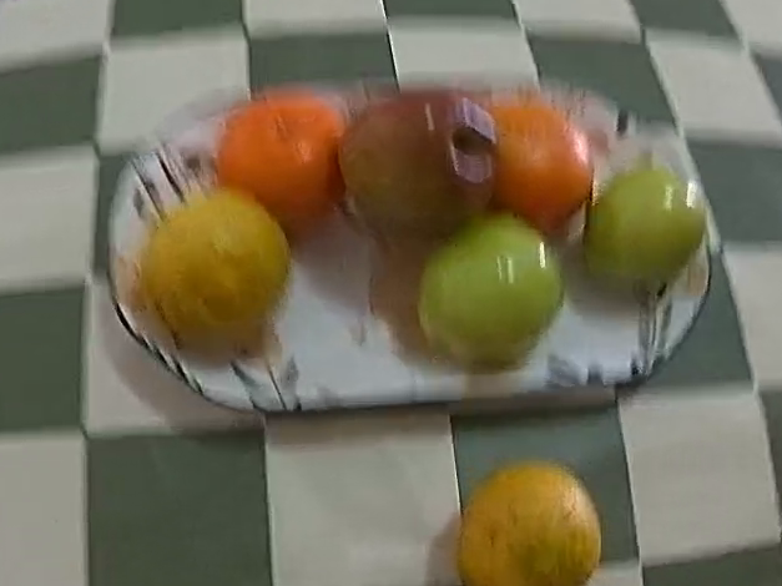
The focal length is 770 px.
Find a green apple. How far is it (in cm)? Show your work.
Location: (493, 291)
Opposite edges: (434, 252), (544, 332)
Size in the image = √((544 − 434)² + (332 − 252)²) = 136 px
Real size ≈ 5.3 cm
Distance = focal length × real size ÷ size in the image = 770 × 5.3 ÷ 136 = 30.0 cm
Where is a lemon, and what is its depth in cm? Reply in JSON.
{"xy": [528, 549], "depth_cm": 25.8}
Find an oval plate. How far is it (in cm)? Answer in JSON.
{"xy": [341, 347], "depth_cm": 32.7}
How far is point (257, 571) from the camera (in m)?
0.31
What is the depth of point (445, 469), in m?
0.32
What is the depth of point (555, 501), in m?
0.26
